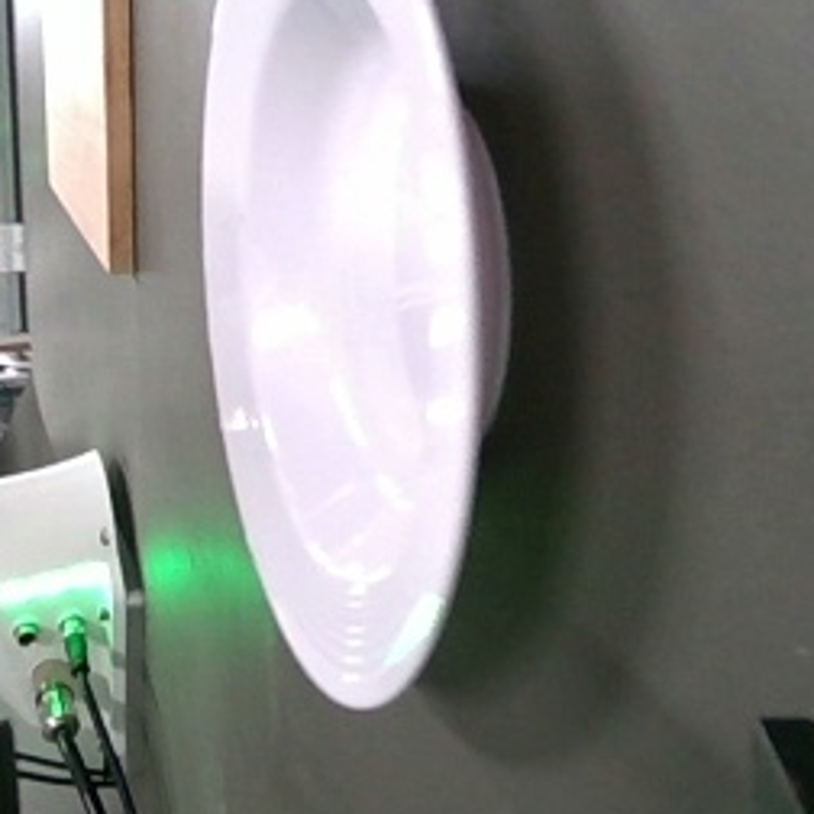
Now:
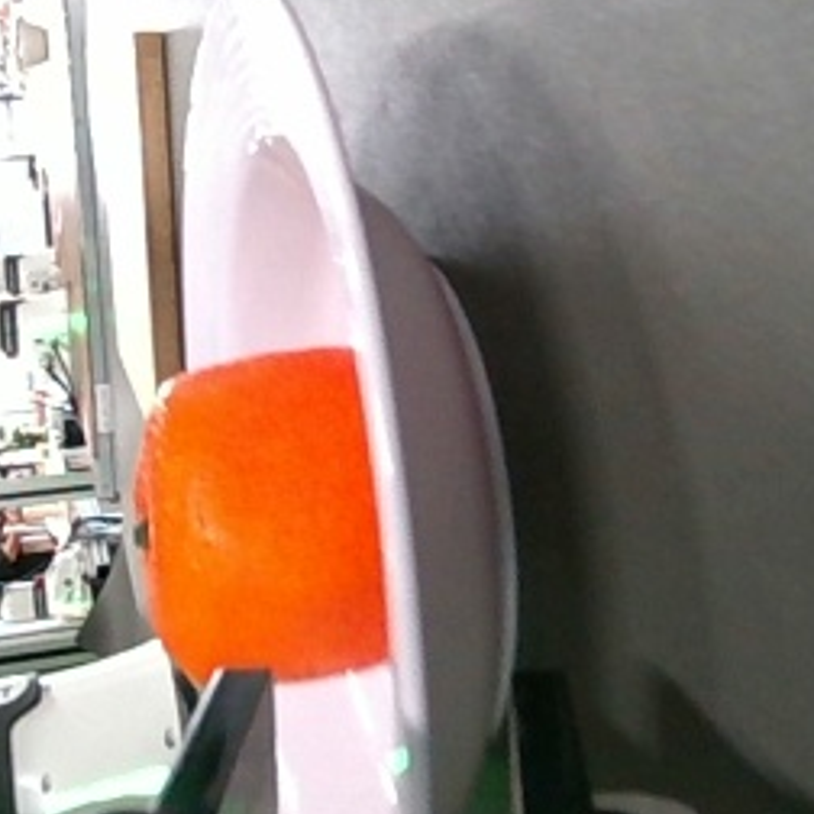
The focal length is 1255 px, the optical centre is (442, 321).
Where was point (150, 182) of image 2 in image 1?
[110, 19]
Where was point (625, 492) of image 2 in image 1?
[610, 238]
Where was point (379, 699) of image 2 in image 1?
[377, 428]
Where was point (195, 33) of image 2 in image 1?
out of view
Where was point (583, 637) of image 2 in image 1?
[566, 349]
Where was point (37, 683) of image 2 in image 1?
out of view
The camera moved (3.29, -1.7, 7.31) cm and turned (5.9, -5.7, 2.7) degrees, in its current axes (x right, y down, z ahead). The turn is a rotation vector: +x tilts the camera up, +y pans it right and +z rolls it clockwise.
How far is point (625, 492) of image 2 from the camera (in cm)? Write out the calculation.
In image 1: (610, 238)
Lens distortion: small
With the camera's turn undone = (610, 238) rotated by (-5.9, 5.7, -2.7) degrees = (738, 356)
Shift in y = 356 - 492 = -136 px
Pixels from centre = 356 - 321 = 35 px
Depth = (focal length * move down - pixels from centre * move ahead) / shift = (1255 * (-1.7) - 35 * 7.31) / (-136) = (-2133.5 - 255.85) / (-136) = -2389.35 / (-136) = 17.6 cm
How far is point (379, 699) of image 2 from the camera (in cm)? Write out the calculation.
In image 1: (377, 428)
Lens distortion: small
With the camera's turn undone = (377, 428) rotated by (-5.9, 5.7, -2.7) degrees = (510, 560)
Shift in y = 560 - 699 = -139 px
Pixels from centre = 560 - 321 = 239 px
Depth = (focal length * move down - pixels from centre * move ahead) / shift = (1255 * (-1.7) - 239 * 7.31) / (-139) = (-2133.5 - 1747.09) / (-139) = -3880.59 / (-139) = 27.9 cm
